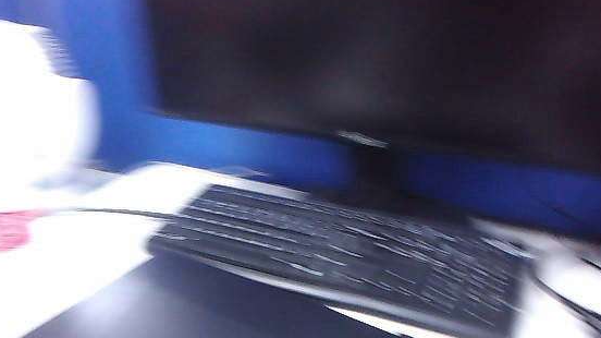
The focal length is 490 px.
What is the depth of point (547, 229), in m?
0.634
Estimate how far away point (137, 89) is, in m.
0.864
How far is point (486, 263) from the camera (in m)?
0.520
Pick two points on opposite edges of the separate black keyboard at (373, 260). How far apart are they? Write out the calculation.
True size ≈ 40.8 cm
Opposite edges: (179, 213), (518, 295)
Size in the image = √((518 − 179)² + (295 − 213)²) = 349 px
